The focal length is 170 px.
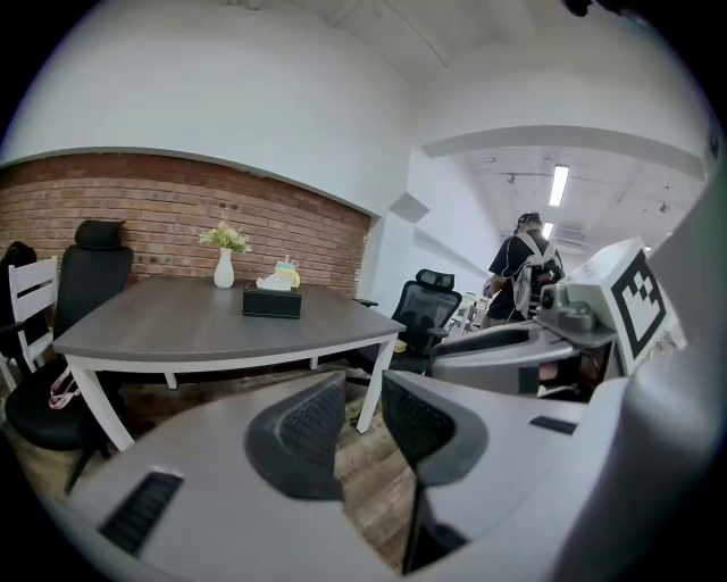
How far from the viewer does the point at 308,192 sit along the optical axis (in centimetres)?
108.4

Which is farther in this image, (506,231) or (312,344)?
(506,231)

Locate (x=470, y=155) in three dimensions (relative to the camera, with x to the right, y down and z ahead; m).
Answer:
(1.724, -2.199, 2.053)

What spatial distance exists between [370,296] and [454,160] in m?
2.42

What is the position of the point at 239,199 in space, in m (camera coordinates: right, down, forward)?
(-0.746, -0.551, 0.818)

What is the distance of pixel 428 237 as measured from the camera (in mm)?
1968

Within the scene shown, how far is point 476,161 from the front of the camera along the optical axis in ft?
7.08

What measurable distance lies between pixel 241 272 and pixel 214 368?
2.658 ft

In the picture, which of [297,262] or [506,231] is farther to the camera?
[506,231]

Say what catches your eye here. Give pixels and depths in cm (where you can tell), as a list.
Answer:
- person [524,266]
- tissue box [270,302]: 56.0 cm

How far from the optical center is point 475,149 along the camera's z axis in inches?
40.16

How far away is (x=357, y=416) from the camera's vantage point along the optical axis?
101.2cm

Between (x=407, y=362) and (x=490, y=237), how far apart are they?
4.57 m

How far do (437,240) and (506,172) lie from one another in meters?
2.04

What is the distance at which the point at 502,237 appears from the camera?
458.0cm

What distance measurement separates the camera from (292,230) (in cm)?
109.6

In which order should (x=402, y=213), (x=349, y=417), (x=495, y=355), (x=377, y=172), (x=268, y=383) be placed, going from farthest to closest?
(x=402, y=213), (x=377, y=172), (x=268, y=383), (x=349, y=417), (x=495, y=355)

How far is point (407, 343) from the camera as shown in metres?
1.29
